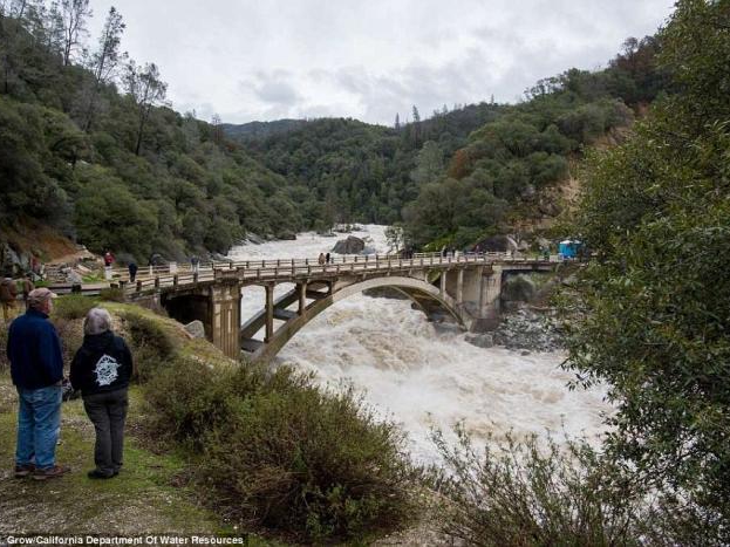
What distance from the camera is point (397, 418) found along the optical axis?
52.2 ft

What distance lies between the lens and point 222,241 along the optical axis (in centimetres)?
4817

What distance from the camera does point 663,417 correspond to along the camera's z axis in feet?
12.9

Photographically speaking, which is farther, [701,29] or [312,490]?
[701,29]

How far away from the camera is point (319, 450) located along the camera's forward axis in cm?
422

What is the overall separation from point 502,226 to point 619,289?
40.5 metres

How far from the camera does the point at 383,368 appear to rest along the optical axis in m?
21.6

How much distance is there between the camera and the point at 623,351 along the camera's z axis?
14.3 feet

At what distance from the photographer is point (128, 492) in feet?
14.0

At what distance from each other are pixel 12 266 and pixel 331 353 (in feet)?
43.2

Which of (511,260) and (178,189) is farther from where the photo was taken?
(178,189)

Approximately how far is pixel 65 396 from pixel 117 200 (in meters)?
25.9

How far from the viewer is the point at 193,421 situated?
18.5ft

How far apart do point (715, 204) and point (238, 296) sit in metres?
15.1

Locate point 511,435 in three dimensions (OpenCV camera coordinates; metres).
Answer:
(4.59, 5.07, 13.96)

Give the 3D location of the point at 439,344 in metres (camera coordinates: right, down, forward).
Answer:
(4.57, 4.36, 27.14)

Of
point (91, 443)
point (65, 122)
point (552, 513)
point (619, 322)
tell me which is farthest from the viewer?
point (65, 122)

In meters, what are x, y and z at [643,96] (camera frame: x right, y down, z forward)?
(40.75, -25.86, 65.32)

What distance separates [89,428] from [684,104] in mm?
9985

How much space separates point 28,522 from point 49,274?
1562 cm

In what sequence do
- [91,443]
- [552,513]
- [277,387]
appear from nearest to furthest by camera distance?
[552,513] → [91,443] → [277,387]

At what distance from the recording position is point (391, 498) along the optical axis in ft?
14.5

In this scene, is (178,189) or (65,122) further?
(178,189)
